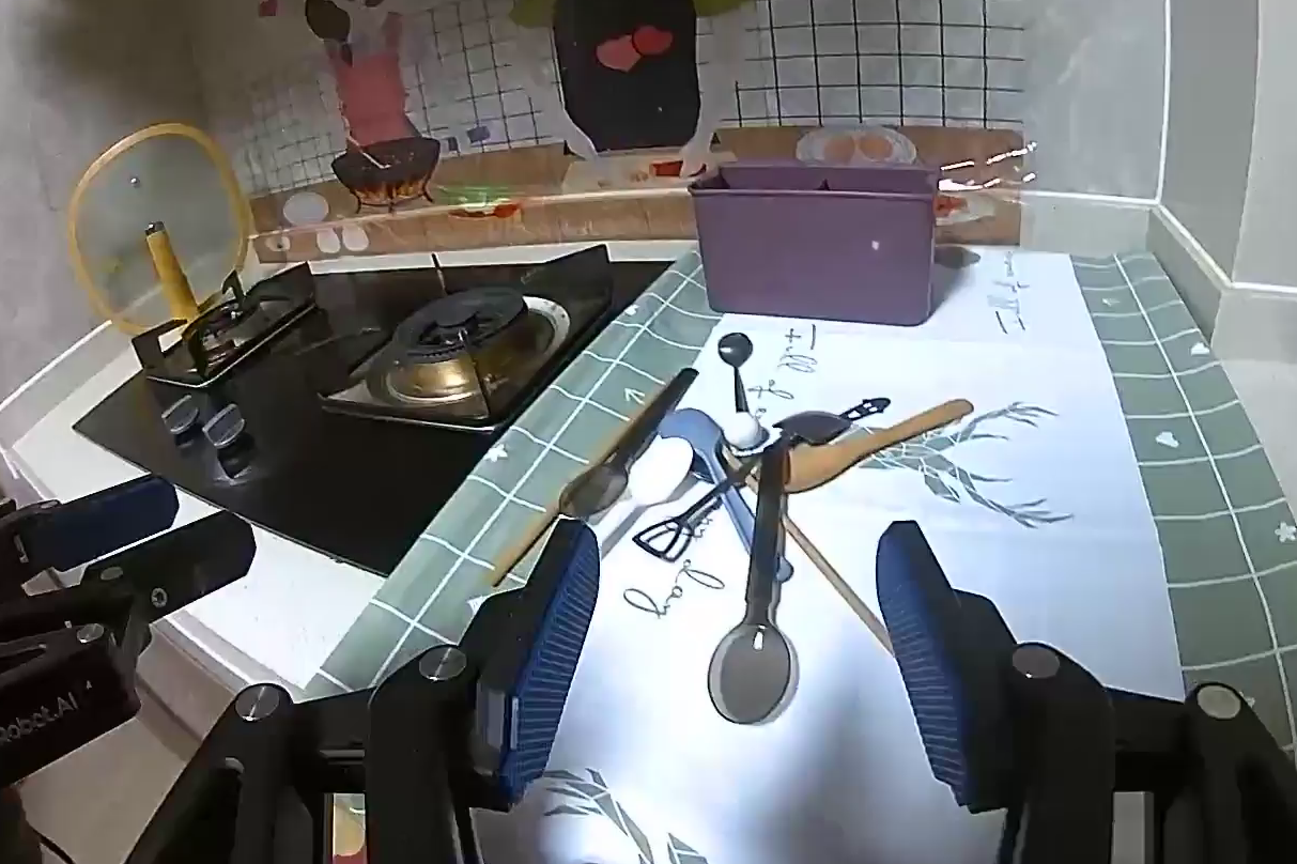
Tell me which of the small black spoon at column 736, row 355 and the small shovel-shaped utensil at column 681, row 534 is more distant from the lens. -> small black spoon
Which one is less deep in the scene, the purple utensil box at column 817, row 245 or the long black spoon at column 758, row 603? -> long black spoon
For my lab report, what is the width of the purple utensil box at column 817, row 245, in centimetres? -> 18.4
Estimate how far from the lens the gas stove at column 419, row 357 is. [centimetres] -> 46.4
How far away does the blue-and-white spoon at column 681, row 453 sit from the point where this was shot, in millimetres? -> 363
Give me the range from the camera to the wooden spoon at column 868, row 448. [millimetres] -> 371
